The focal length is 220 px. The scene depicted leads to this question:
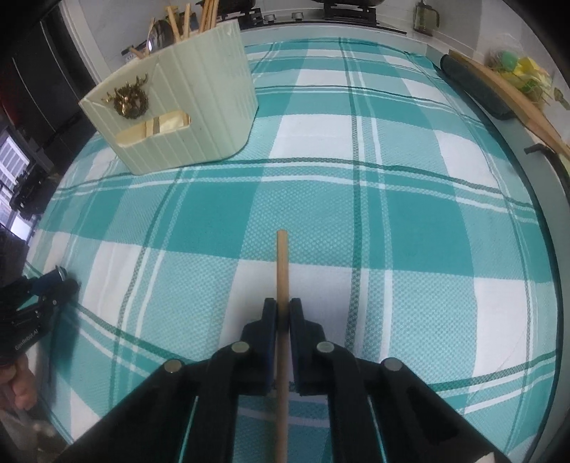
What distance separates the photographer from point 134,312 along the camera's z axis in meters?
0.140

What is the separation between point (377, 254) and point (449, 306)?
0.065 metres

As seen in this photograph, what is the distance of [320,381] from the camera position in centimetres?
6.1

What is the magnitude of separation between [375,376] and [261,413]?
0.083 meters

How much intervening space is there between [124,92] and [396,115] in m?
0.281

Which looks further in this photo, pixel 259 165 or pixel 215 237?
pixel 259 165

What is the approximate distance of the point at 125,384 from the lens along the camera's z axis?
0.114 m

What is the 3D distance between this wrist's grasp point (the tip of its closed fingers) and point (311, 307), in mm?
18

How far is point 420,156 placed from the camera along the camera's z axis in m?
0.168

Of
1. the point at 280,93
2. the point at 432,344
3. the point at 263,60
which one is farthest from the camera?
the point at 263,60

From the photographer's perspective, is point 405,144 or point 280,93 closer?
point 405,144

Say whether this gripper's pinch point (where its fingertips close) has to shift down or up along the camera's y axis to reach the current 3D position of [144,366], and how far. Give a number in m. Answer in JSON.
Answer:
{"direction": "down", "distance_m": 0.052}

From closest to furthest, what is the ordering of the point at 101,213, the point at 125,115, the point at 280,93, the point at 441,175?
the point at 125,115 → the point at 441,175 → the point at 101,213 → the point at 280,93

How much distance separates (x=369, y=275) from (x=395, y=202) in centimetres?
6.5

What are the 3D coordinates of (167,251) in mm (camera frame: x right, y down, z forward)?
(-91, 4, 159)

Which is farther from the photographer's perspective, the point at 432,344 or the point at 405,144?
the point at 405,144

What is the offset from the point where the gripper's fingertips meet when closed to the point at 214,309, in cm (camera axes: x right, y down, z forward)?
(-4.5, 0.5, 0.6)

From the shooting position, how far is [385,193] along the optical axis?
0.155m

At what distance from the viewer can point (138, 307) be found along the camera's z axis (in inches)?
5.56

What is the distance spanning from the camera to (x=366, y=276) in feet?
0.431

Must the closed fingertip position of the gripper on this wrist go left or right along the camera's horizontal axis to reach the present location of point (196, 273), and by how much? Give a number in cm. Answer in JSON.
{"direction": "left", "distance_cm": 6.2}

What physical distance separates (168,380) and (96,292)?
0.574 feet

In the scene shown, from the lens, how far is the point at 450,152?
6.57 inches

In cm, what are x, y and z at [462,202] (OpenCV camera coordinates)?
(16.1, -3.9, 14.1)

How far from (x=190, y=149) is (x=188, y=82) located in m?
0.072

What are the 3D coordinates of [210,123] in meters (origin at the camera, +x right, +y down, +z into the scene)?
(-0.059, -0.103, 0.155)

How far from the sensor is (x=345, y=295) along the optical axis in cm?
12.8
